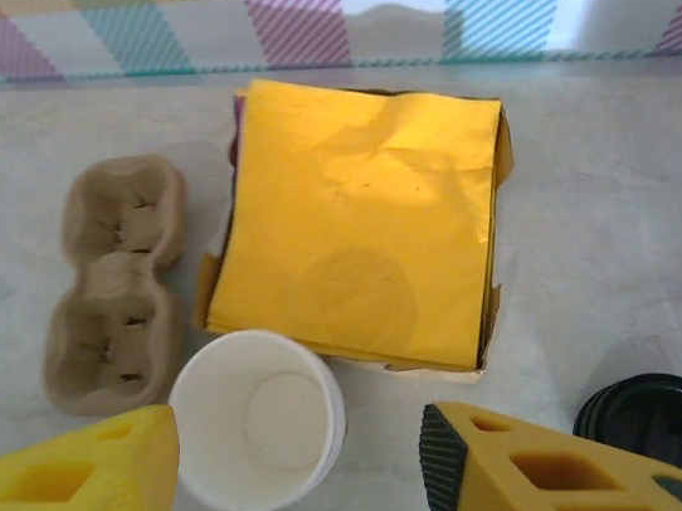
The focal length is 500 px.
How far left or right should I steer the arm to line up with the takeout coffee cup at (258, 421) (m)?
0.025m to the left.
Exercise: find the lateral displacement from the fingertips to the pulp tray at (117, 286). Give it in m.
0.140m to the left.
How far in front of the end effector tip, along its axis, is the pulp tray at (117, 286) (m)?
0.266m.
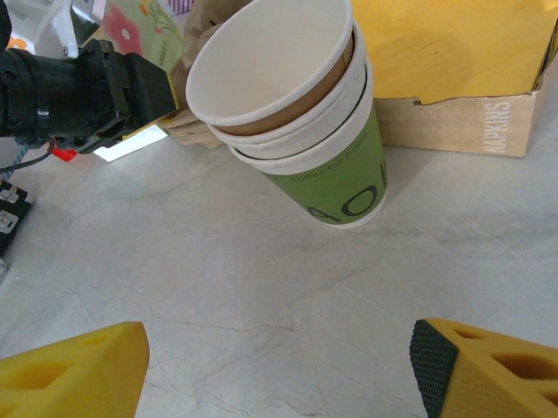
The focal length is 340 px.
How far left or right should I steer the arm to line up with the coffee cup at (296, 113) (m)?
0.007m to the right.
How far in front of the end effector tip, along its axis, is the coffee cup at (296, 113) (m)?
0.081m.
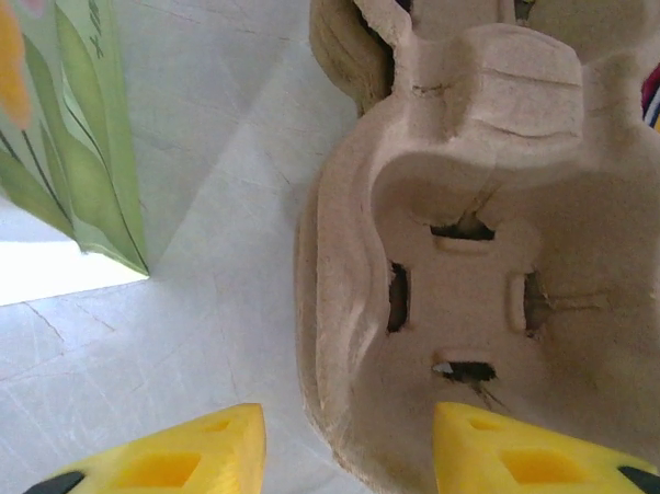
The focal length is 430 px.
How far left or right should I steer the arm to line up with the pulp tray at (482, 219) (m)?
0.045m to the right.
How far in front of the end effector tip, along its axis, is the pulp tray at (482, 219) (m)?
0.067m.
